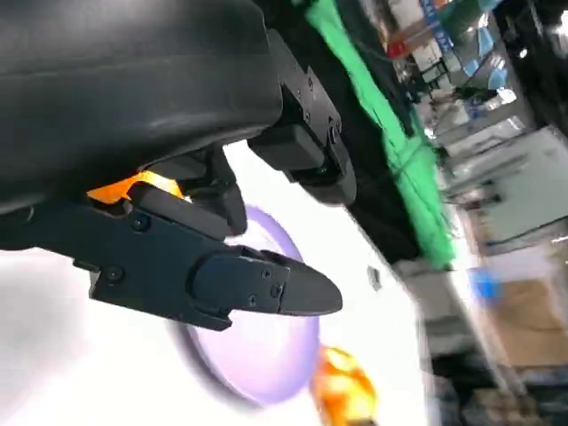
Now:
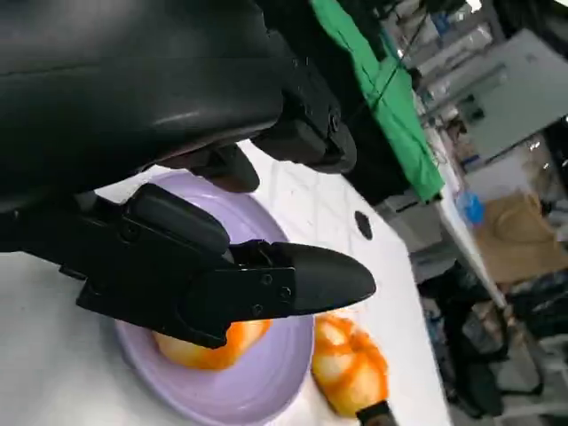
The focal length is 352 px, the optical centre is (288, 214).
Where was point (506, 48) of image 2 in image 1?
[526, 141]
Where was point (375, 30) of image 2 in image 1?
[406, 109]
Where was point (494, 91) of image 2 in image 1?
[513, 178]
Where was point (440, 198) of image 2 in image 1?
[451, 270]
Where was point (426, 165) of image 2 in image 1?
[439, 234]
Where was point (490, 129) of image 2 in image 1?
[506, 212]
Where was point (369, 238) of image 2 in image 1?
[377, 289]
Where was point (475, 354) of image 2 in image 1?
out of view
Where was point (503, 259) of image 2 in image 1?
[511, 342]
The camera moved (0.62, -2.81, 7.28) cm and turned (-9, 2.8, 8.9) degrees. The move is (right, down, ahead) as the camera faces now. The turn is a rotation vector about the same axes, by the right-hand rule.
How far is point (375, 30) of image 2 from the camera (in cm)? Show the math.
Match in image 1: (406, 109)
Lens distortion: small
Corrected for the turn = (406, 109) rotated by (9, -2.8, -8.9) degrees = (371, 30)
Shift in x = 371 - 375 = -4 px, too small to triangulate
Depth: about 104.4 cm
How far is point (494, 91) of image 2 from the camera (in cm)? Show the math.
Match in image 1: (513, 178)
Lens distortion: small
Corrected for the turn = (513, 178) rotated by (9, -2.8, -8.9) degrees = (485, 89)
Shift in x = 485 - 494 = -9 px, too small to triangulate
Depth: about 122.7 cm
